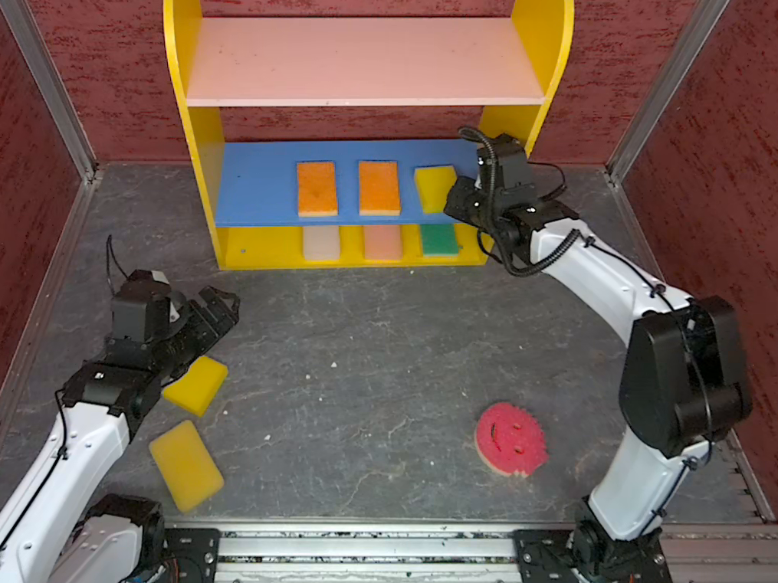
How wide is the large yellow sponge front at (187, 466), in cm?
7.9
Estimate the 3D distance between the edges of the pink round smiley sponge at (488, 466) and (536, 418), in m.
0.104
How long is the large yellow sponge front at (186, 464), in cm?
12.0
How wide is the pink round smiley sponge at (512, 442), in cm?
11.0
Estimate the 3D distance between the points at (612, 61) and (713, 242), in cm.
38.2
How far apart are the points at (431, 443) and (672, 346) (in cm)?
46.1
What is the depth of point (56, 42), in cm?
104.2
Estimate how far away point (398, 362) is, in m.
0.945
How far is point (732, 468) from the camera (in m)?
0.865
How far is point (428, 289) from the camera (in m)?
1.043
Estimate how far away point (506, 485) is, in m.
0.820
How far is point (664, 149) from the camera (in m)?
1.125
